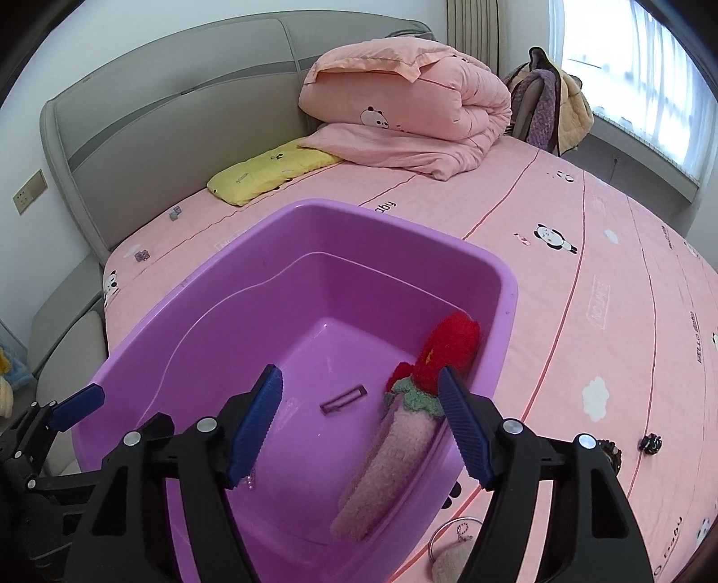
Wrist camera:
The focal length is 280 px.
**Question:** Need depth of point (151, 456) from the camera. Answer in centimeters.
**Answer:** Its depth is about 6.0 cm.

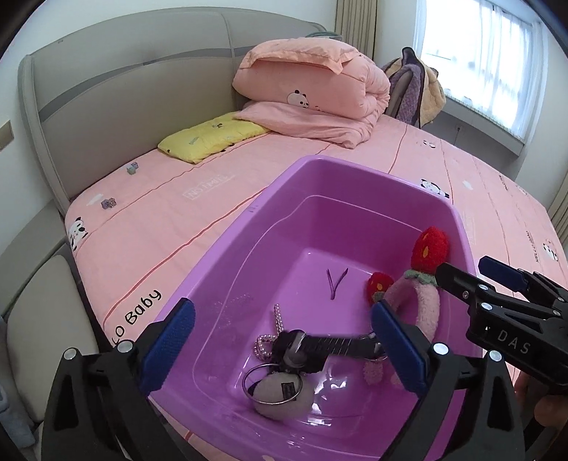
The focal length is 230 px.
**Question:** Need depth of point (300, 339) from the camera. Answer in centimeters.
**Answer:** Its depth is about 23.7 cm.

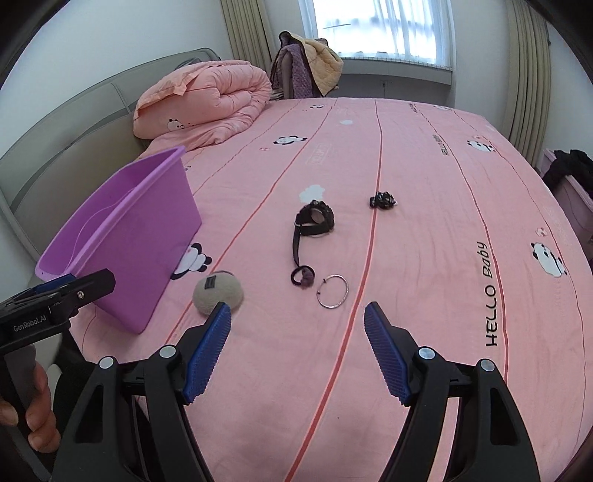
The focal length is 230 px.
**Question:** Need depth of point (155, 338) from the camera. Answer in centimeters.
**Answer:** Its depth is about 30.1 cm.

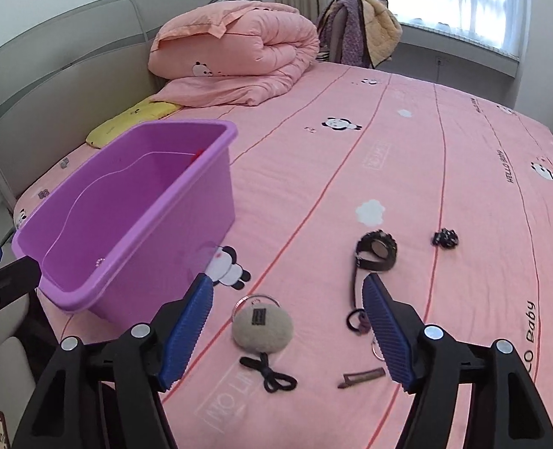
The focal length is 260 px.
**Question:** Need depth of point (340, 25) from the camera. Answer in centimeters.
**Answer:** Its depth is about 121.6 cm.

